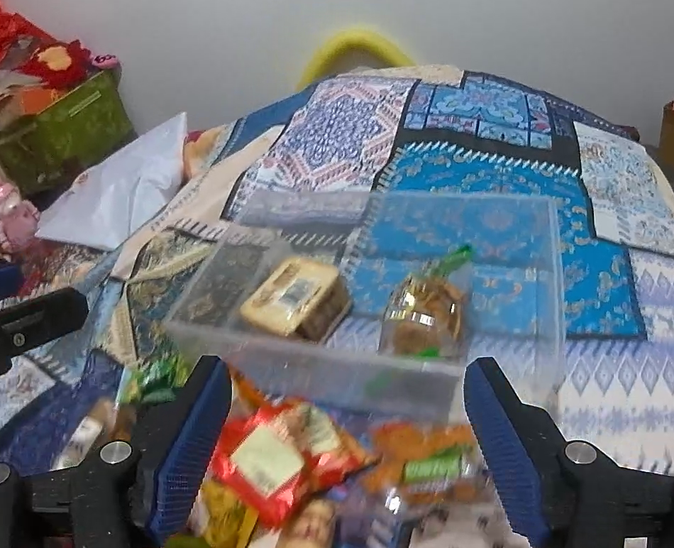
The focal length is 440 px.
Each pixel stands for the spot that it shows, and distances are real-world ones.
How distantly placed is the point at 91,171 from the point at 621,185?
117.9 cm

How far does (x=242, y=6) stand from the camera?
4.084 feet

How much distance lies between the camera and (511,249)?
356mm

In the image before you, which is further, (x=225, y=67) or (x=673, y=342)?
(x=225, y=67)

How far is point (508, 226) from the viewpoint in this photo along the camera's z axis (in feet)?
1.092

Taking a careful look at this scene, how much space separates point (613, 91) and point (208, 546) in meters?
1.543

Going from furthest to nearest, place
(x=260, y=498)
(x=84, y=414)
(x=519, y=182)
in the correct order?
(x=519, y=182)
(x=84, y=414)
(x=260, y=498)

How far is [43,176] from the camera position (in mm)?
1346

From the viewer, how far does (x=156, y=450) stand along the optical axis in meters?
0.078

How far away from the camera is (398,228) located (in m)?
0.386

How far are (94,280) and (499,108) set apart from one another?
58.7 centimetres

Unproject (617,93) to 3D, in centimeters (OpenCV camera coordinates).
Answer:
(92.1, -58.6, 113.8)

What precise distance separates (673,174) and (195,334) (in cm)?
132.6

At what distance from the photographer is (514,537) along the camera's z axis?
0.615ft

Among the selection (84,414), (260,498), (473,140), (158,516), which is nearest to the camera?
(158,516)

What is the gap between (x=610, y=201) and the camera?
38.2 centimetres

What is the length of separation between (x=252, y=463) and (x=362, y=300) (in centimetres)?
17.6

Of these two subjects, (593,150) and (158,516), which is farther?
(593,150)

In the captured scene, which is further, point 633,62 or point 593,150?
point 633,62

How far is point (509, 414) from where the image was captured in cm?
8.6

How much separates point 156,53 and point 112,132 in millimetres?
357

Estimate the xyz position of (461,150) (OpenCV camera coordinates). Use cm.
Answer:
(14.5, -14.3, 48.5)

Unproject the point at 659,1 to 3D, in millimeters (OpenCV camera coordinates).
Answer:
(987, -826, 871)
